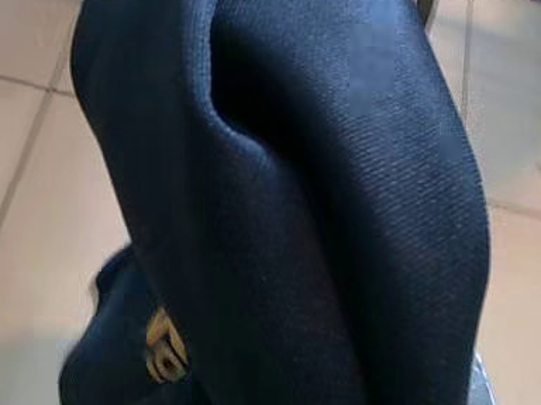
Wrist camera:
point (21, 100) distance from viewpoint ... 0.745 metres
point (309, 213) camera distance ... 0.065 metres
depth at point (352, 342) ... 0.064 metres
depth of point (207, 6) ... 0.070 metres
